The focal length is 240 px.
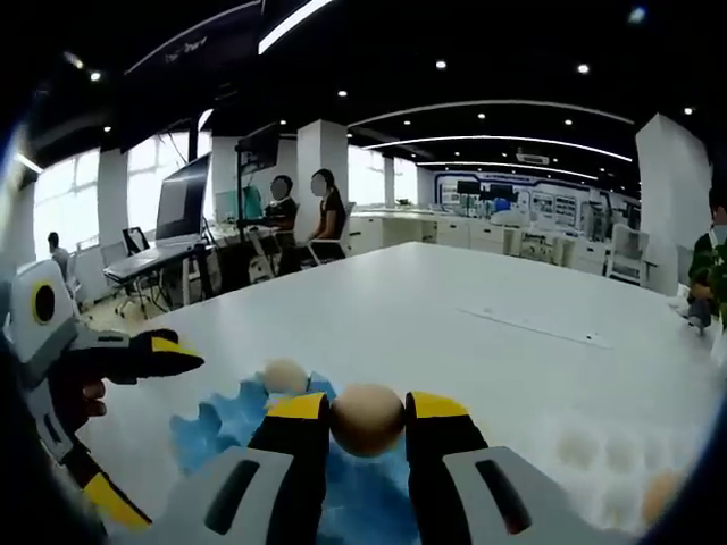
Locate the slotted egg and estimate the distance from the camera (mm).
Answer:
(284, 376), 183 mm

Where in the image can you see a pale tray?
(608, 453)

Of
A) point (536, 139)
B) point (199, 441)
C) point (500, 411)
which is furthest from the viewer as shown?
point (536, 139)

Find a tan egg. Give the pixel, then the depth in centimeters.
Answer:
(367, 421), 9.0 centimeters

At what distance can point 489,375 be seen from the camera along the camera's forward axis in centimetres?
24.2

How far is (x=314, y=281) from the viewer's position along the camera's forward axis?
0.589 meters

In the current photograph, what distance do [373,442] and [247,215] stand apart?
1799 mm

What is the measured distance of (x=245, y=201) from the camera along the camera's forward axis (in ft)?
5.004

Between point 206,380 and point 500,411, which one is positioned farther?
point 206,380

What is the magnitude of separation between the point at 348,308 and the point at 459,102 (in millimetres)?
4235

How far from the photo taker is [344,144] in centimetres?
432.1

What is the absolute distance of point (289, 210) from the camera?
2.487m

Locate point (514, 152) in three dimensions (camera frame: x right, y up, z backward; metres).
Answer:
(4.067, 3.595, -5.029)

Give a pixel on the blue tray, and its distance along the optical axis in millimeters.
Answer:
(222,428), 130 millimeters

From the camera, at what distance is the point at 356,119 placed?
411.9cm

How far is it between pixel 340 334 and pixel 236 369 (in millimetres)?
156

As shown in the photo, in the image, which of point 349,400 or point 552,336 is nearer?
point 349,400

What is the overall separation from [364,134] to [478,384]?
6.137 meters

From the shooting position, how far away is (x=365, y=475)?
0.361 ft

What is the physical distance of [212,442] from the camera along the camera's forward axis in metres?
0.125

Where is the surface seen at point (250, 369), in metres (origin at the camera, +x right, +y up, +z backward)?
(-0.143, -0.107, -0.256)
